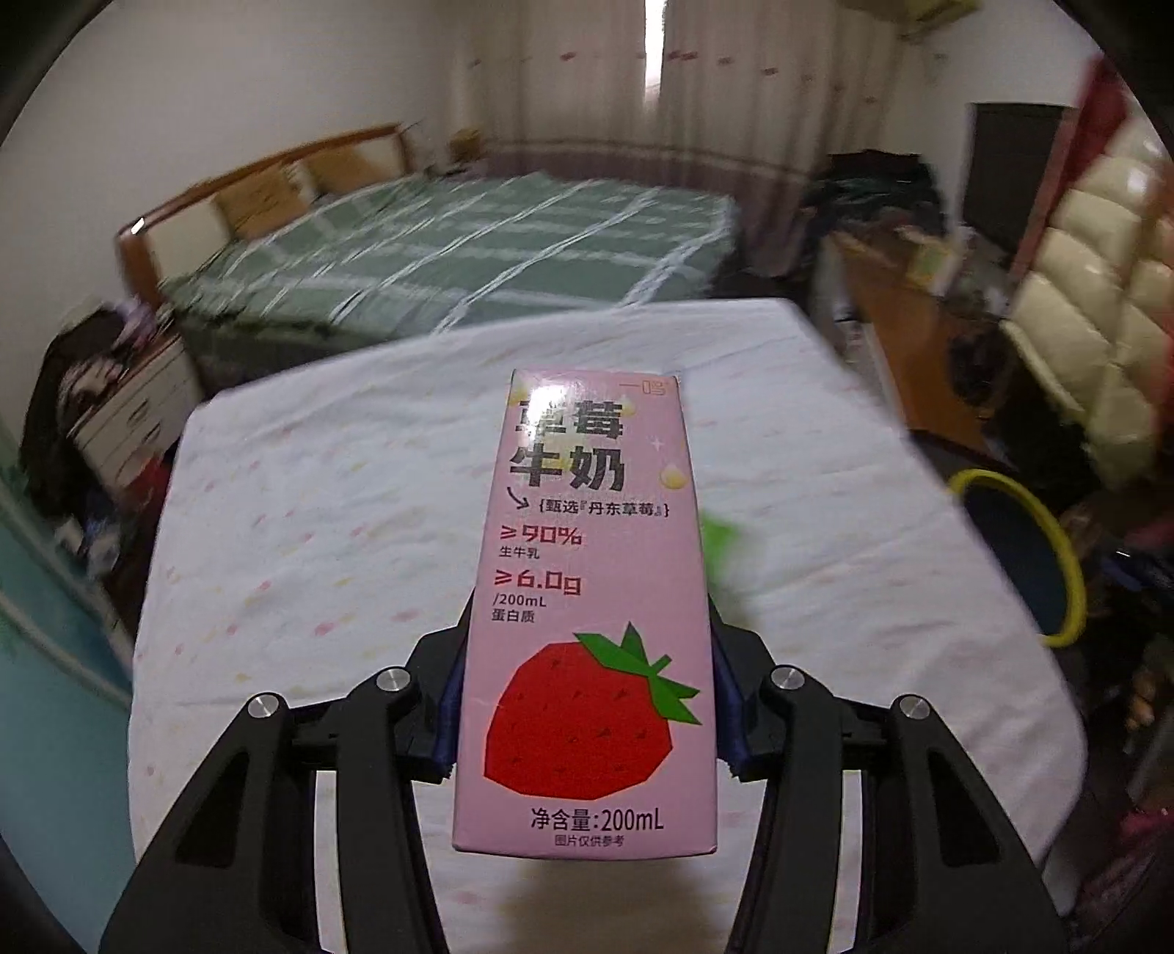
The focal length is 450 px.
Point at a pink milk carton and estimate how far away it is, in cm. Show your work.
Location: (588, 624)
Endpoints: (472, 612), (709, 618)
Size in pixels = √((709 − 472)² + (618 − 612)²) = 237 px
Physical size ≈ 4.8 cm
Distance = focal length × physical size ÷ size in pixels = 450 × 4.8 ÷ 237 = 9.1 cm
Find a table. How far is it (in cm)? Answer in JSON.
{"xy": [294, 551], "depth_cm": 24.0}
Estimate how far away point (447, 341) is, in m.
0.36
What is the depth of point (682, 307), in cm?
40.9
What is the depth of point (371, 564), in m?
0.24
